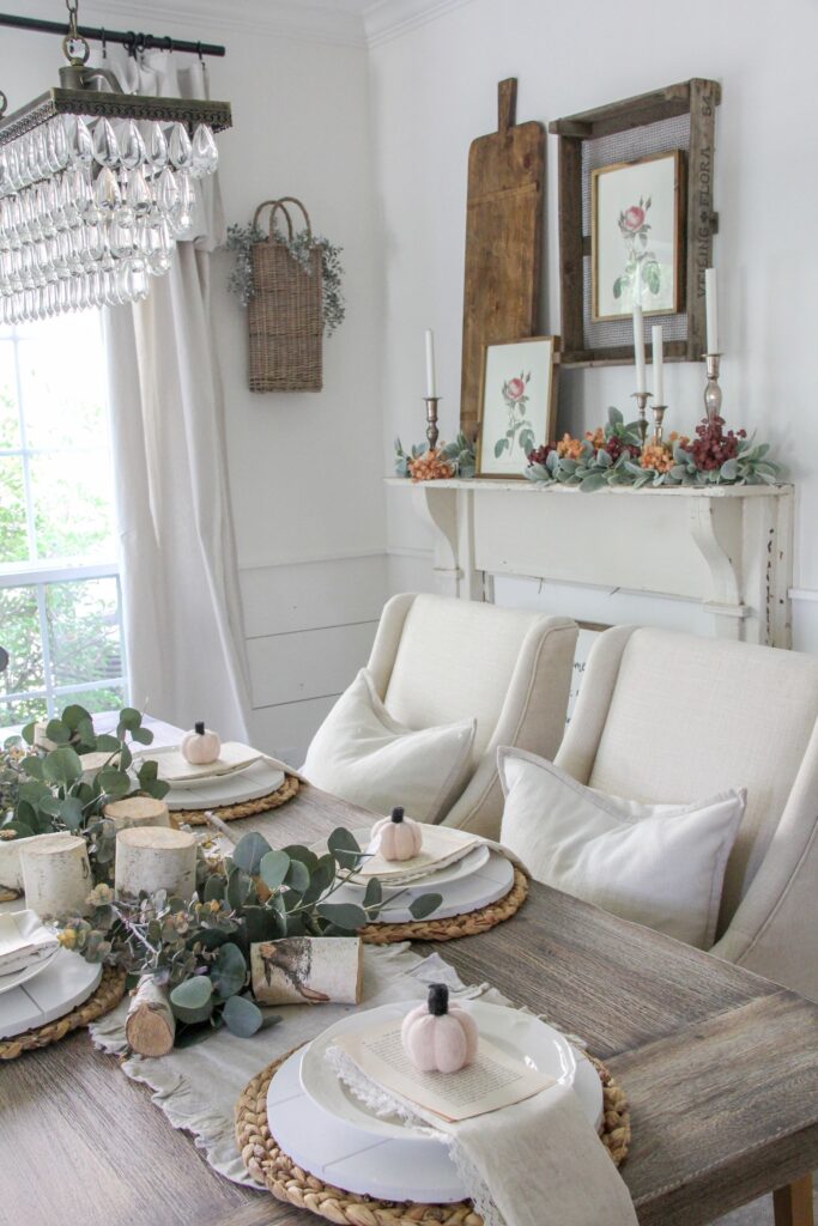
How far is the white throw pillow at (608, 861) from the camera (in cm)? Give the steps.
Opposite edges: (500, 828), (726, 870)
Actual span ≈ 34.2 cm
Span in the image = sqrt((726 - 500)^2 + (870 - 828)^2) = 230 px
Focal length ≈ 1230 px
Distance from the camera = focal length * actual span / span in the image = 1230 * 34.2 / 230 = 182.9 cm
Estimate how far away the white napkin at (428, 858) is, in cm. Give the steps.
Opposite edges: (359, 874), (486, 840)
Actual span ≈ 18.1 cm
Span in the image = sqrt((486 - 359)^2 + (874 - 840)^2) = 131 px
Distance from the camera = focal length * actual span / span in the image = 1230 * 18.1 / 131 = 169.9 cm
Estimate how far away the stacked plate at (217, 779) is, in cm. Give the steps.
Opposite edges: (159, 777), (286, 769)
Actual span ≈ 22.9 cm
Span in the image = sqrt((286 - 159)^2 + (777 - 769)^2) = 127 px
Distance from the camera = focal length * actual span / span in the image = 1230 * 22.9 / 127 = 221.8 cm
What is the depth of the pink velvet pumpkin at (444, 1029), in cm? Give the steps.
Opposite edges: (438, 983), (439, 1074)
Actual span ≈ 8.0 cm
Span in the image = sqrt((439 - 438)^2 + (1074 - 983)^2) = 91 px
Distance from the camera = focal length * actual span / span in the image = 1230 * 8.0 / 91 = 108.1 cm
